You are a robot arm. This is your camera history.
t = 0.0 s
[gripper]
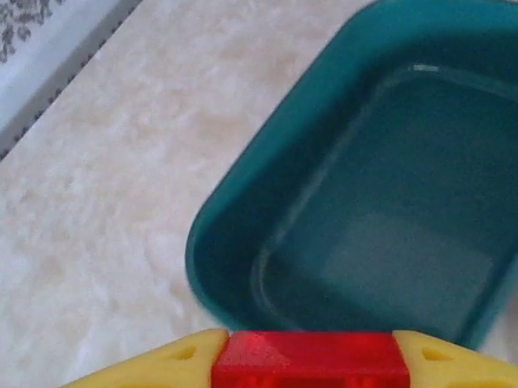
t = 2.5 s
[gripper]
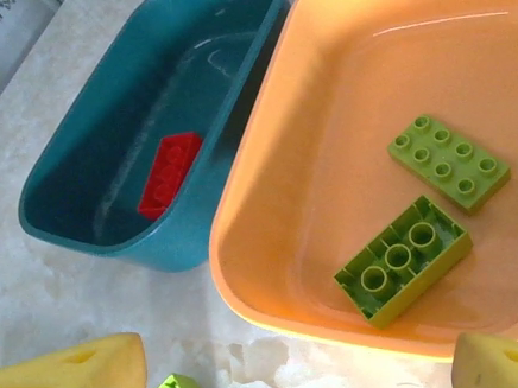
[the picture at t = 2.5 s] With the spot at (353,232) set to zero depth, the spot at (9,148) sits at twenty-eight centimetres.
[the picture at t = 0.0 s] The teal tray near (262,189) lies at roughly thirty centimetres from the camera.
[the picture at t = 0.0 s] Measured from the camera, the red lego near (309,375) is seven centimetres away.
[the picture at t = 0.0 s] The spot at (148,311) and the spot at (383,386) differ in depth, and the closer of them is the spot at (383,386).
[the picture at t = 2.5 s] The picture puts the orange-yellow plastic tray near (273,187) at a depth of twenty-seven centimetres.
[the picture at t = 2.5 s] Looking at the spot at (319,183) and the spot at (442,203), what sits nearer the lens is the spot at (442,203).
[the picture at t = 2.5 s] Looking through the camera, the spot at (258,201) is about twenty-six centimetres away.
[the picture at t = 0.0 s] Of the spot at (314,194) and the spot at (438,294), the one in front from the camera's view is the spot at (438,294).
